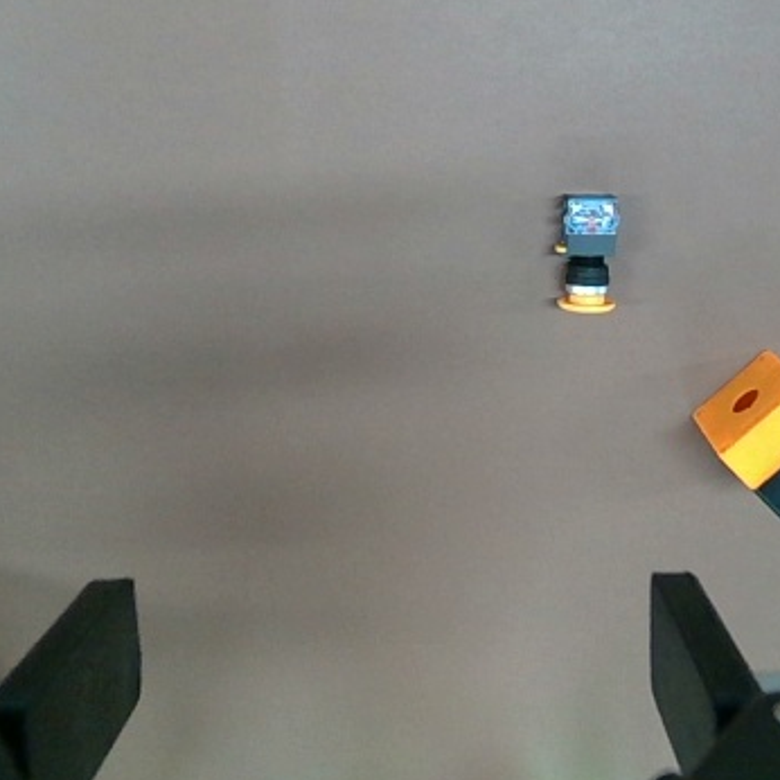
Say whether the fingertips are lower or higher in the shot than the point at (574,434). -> Lower
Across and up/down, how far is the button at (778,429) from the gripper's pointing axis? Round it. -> Right 22 cm / down 8 cm
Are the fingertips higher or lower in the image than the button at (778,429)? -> Lower
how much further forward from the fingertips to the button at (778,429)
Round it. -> 37 cm
